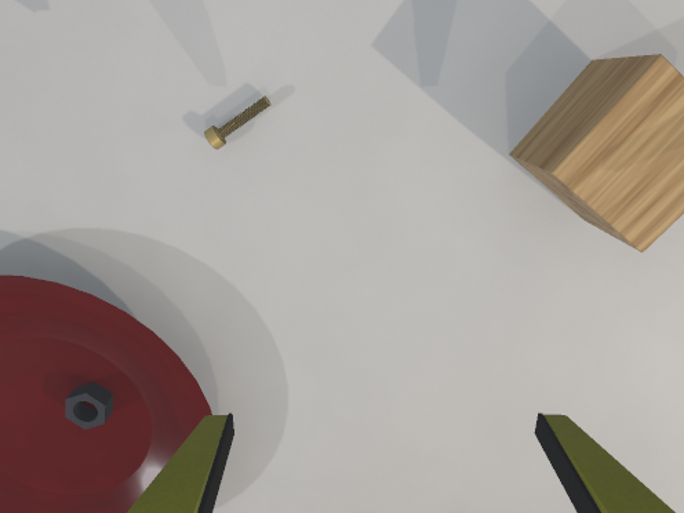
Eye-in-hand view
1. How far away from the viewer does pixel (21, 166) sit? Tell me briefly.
Depth: 18.6 centimetres.
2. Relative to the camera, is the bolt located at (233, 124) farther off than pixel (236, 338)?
nope
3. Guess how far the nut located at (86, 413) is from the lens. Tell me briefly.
I'd say 21.2 centimetres.
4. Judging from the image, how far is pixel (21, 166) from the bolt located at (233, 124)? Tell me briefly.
Around 8.2 centimetres, point to point.
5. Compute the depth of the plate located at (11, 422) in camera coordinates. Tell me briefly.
Its depth is about 21.8 centimetres.
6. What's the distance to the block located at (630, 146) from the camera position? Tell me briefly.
14.6 centimetres.
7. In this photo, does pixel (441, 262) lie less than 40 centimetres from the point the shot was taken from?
yep
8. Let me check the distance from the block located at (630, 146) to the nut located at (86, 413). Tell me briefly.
Close to 22.5 centimetres.
